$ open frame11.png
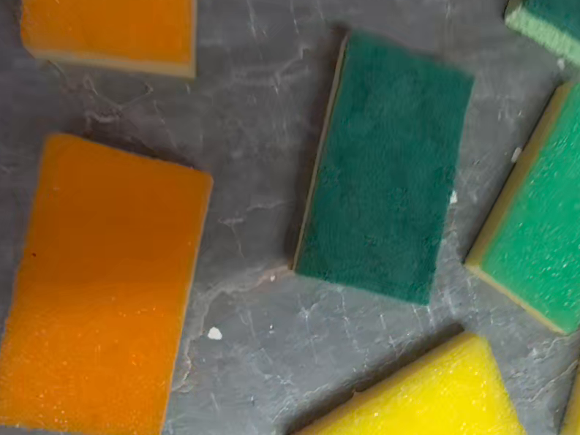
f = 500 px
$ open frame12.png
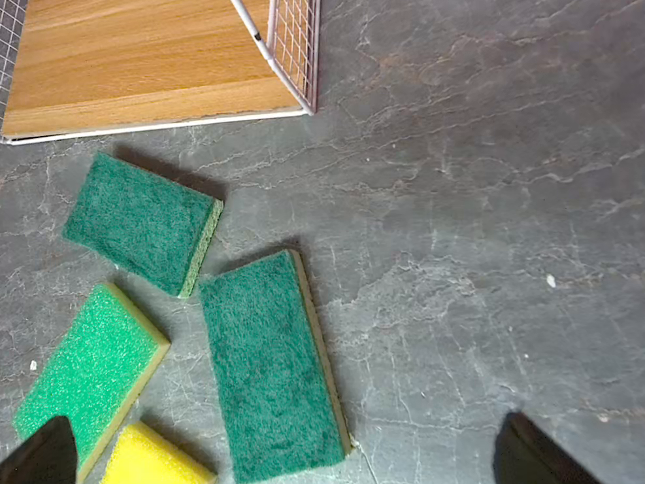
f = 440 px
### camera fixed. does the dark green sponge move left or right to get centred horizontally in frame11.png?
left

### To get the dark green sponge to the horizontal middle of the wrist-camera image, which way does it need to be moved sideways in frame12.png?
right

